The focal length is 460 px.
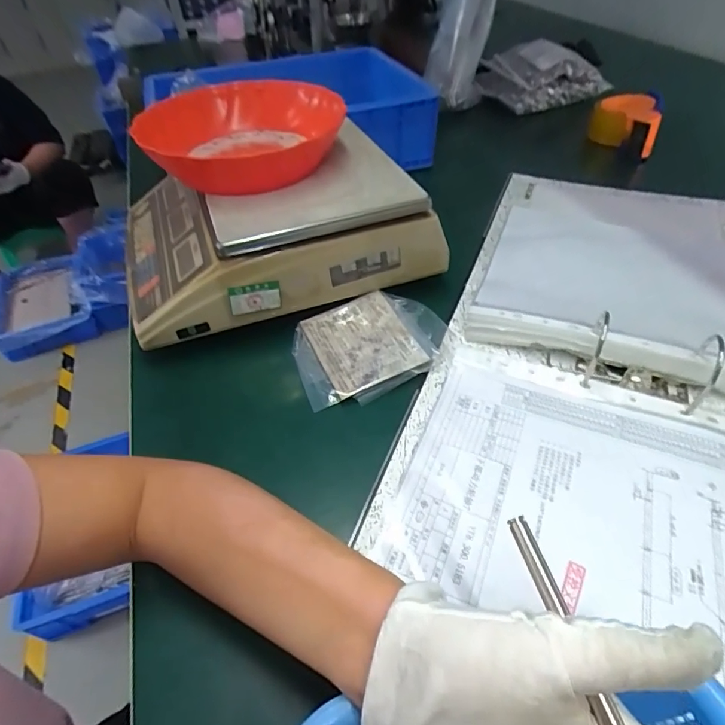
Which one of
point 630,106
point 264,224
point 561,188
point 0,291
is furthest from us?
point 0,291

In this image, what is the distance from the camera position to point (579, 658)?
0.157 meters

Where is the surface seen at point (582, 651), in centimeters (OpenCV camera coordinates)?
(7.5, 9.8, 15.8)

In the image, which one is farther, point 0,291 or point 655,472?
point 0,291

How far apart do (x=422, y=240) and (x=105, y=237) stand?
1.275m

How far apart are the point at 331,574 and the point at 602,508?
0.215 m

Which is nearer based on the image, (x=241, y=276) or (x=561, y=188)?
(x=241, y=276)

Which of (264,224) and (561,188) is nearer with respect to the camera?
(264,224)

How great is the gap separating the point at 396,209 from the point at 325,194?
0.229 ft

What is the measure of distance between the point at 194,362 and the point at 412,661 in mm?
350

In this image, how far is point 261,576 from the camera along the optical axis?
228mm

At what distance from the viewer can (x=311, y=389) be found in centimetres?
41.8

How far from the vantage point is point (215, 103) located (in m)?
0.496

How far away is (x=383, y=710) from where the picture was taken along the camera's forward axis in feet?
0.579

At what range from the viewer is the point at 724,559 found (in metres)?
0.298

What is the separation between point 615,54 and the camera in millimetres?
943

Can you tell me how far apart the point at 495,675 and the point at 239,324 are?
36.0 cm

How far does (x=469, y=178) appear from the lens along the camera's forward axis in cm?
85.0

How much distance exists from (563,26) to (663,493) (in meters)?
1.112

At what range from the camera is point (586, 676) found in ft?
0.511

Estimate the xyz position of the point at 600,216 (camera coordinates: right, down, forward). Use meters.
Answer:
(0.289, -0.177, 0.563)

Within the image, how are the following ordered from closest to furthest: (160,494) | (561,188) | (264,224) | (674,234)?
1. (160,494)
2. (264,224)
3. (674,234)
4. (561,188)

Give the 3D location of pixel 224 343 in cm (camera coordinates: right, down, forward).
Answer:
(-13.6, -1.9, 45.4)
